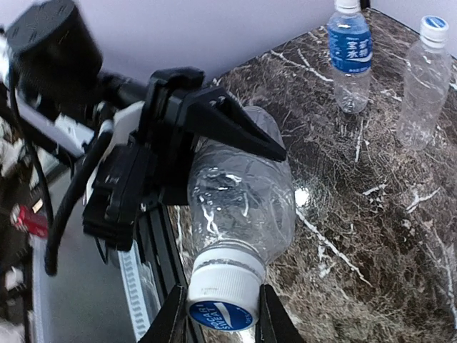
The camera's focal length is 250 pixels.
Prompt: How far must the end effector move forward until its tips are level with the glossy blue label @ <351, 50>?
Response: About 24.9cm.

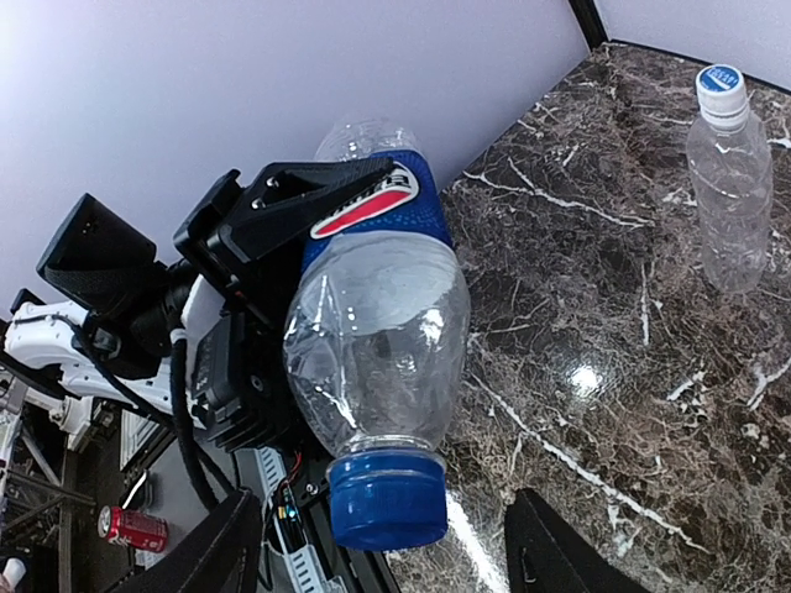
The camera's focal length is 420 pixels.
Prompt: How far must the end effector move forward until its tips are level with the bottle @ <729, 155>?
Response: About 13.9cm.

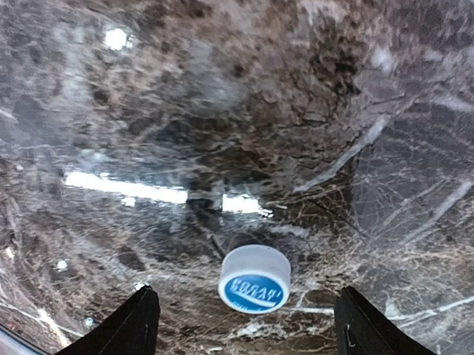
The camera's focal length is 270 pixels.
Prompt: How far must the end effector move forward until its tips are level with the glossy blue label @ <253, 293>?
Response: About 0.8cm.

